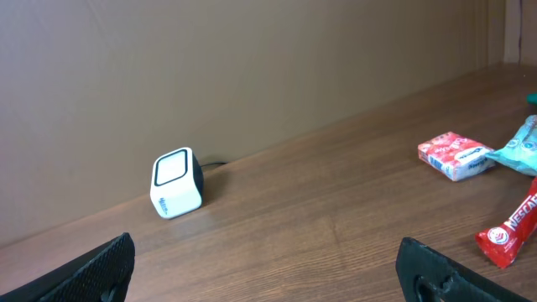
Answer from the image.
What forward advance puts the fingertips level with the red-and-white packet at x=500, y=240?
11.5cm

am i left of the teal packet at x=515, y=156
Yes

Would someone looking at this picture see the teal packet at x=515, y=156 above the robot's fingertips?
Yes

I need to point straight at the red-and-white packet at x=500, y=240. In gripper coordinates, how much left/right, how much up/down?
Right by 20.9cm and down by 10.2cm

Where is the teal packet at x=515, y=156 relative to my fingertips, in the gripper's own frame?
Right by 27.2cm, down by 5.8cm and forward by 19.6cm

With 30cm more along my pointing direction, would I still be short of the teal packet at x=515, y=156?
No

